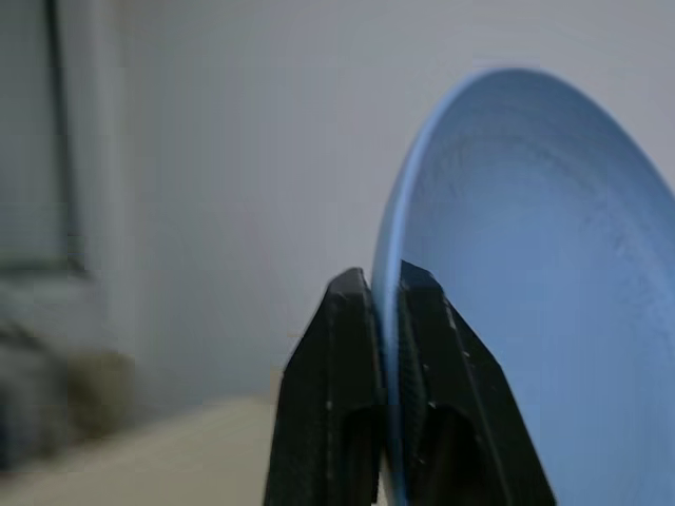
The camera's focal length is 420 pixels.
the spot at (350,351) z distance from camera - 64 mm
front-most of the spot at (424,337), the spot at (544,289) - the spot at (424,337)
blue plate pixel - (548,286)
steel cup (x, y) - not in this picture
